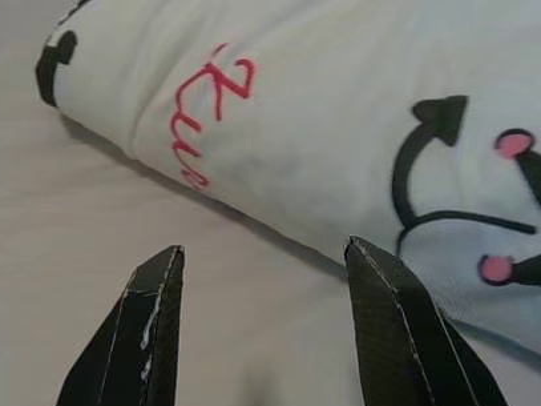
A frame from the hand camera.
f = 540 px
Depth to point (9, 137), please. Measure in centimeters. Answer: roughly 37.5 cm
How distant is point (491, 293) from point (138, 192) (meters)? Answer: roughly 0.192 m
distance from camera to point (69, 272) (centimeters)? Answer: roughly 27.0 cm
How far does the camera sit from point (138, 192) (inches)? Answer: roughly 11.9 in
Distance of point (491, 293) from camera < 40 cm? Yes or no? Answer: yes
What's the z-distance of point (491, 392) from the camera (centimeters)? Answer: roughly 7.5 cm
